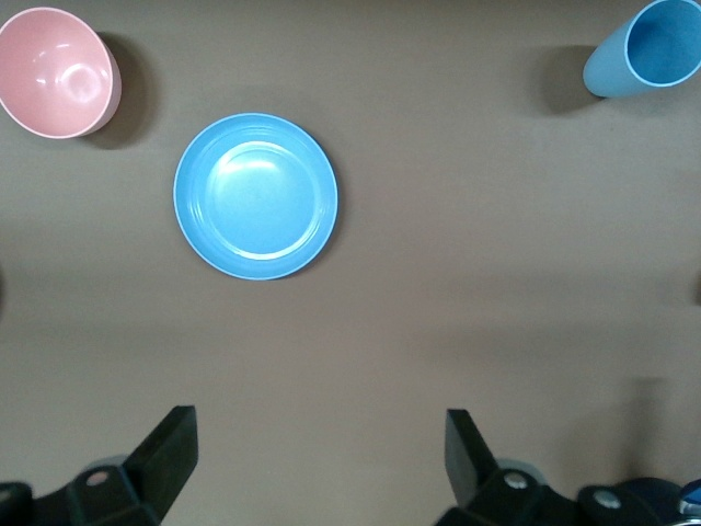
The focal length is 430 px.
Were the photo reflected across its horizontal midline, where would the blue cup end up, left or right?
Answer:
right
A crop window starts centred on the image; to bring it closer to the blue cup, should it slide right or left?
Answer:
right
